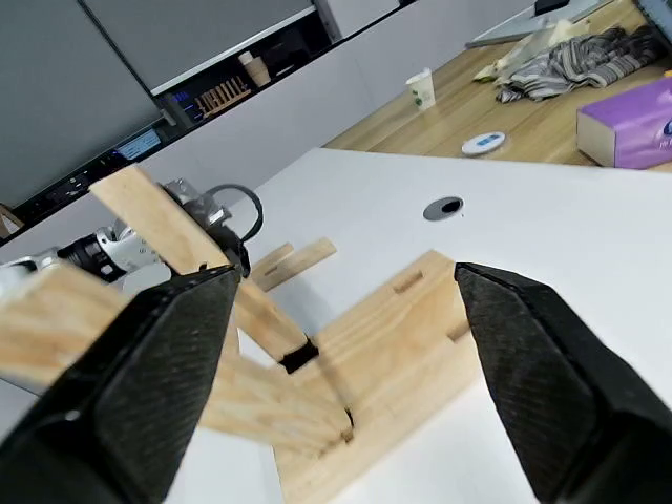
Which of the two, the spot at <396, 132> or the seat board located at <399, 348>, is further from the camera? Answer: spot at <396, 132>
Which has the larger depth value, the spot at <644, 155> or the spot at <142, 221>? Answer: spot at <644, 155>
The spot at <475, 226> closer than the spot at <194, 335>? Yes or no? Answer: No.
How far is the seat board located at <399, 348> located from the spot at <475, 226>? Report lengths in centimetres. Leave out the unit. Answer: 20.5
